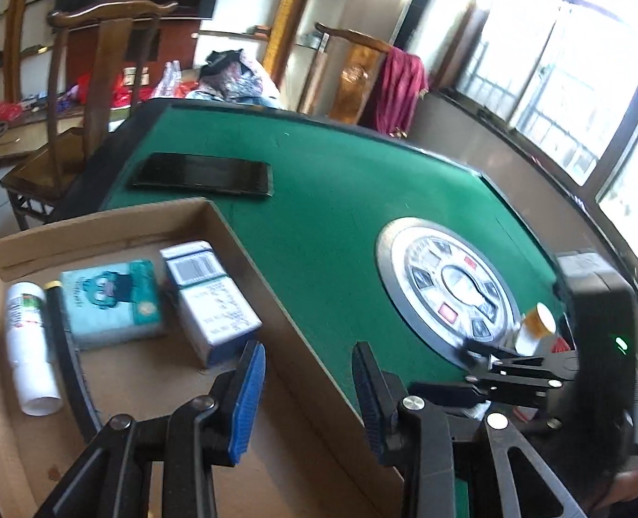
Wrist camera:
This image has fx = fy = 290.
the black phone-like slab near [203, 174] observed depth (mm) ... 292
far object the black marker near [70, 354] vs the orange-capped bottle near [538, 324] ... orange-capped bottle
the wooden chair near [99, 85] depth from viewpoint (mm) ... 473
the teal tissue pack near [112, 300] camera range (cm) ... 14
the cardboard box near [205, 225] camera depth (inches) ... 9
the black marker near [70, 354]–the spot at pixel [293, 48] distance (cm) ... 208
